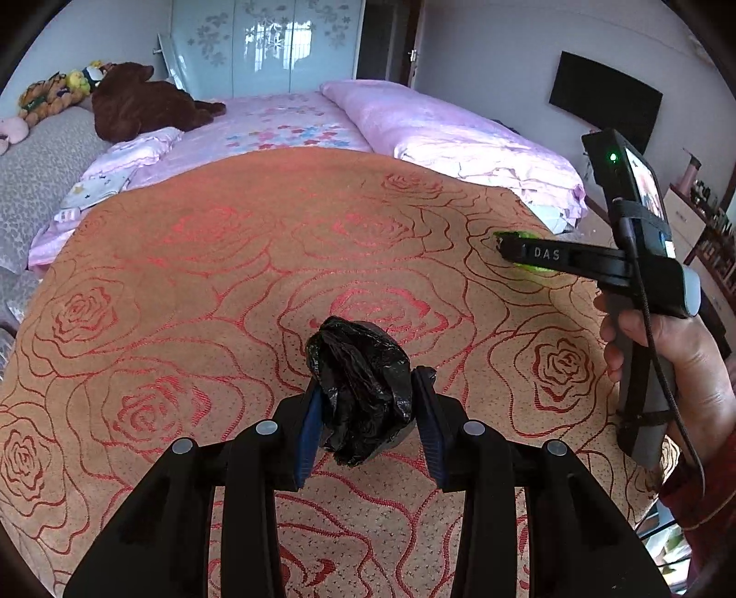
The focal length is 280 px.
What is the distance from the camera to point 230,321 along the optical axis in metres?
0.155

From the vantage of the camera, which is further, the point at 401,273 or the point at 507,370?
the point at 401,273

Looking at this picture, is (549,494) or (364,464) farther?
(364,464)

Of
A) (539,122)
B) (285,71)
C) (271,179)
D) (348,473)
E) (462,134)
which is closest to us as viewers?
(348,473)

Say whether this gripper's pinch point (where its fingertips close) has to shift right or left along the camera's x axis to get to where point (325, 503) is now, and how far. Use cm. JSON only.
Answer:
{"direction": "left", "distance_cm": 1.8}

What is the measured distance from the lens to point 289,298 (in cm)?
17.3

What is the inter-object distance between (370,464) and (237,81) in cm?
369.9

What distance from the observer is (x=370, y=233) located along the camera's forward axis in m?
0.231

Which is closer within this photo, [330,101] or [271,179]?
[271,179]

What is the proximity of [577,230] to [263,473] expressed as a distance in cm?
137.9

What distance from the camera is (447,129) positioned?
63.6 cm

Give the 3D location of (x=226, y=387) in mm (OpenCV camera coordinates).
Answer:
(-73, 41, 129)

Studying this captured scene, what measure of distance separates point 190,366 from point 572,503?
172 millimetres

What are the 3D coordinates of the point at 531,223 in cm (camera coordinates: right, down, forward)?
(20.5, -10.4, 30.4)

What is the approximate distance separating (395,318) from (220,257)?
13.5 cm

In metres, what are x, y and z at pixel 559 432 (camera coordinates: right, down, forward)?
(0.118, 0.077, 0.133)

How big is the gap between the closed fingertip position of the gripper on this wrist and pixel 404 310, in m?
0.063

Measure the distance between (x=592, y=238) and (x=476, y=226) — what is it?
1559mm

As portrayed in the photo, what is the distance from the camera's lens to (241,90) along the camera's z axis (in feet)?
7.652

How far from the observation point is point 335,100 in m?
1.197

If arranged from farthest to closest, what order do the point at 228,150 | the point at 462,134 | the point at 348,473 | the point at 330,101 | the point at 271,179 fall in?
the point at 330,101
the point at 228,150
the point at 462,134
the point at 271,179
the point at 348,473

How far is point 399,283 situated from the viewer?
0.642ft

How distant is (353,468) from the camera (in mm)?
113

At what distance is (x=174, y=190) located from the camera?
0.845 feet

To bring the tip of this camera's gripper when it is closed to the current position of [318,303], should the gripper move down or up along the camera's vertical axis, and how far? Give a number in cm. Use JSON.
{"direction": "up", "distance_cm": 3.6}

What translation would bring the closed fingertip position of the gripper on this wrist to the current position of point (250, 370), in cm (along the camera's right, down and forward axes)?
(-6.1, -0.1, 0.7)

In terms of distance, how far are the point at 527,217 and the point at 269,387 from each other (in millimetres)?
352
